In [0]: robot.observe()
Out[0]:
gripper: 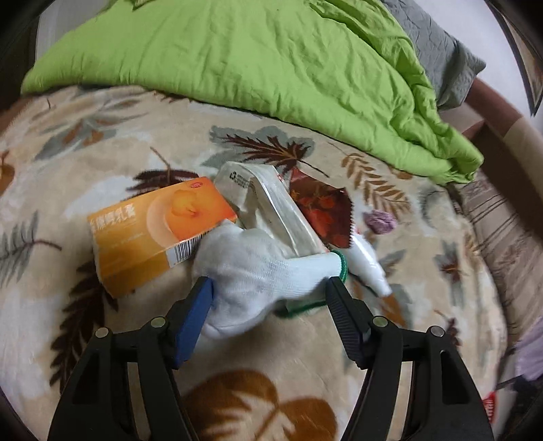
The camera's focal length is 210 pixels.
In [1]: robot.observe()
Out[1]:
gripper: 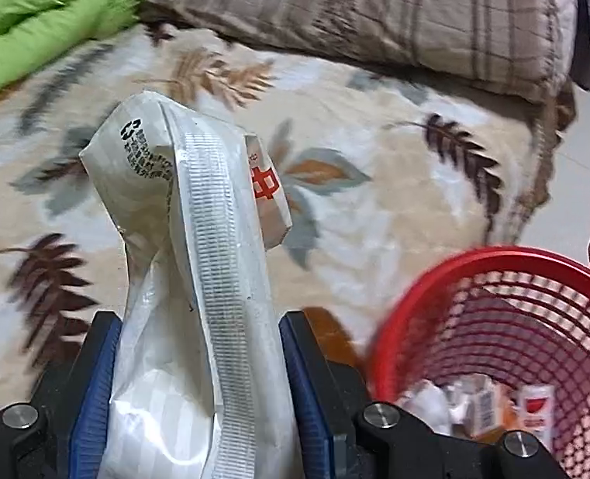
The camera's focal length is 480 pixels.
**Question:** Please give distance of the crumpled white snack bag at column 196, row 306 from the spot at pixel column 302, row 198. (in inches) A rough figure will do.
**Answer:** 11

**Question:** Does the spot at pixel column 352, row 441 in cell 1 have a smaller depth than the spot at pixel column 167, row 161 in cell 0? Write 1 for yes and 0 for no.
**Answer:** 1

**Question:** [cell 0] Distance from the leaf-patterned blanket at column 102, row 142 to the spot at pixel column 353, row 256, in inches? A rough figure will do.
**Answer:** 11

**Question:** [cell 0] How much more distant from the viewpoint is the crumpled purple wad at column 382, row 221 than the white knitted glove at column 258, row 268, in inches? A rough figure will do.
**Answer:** 4

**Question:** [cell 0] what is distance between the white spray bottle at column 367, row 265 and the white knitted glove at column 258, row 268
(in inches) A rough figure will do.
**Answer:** 4

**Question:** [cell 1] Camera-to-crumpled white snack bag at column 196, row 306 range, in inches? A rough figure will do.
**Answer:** 4

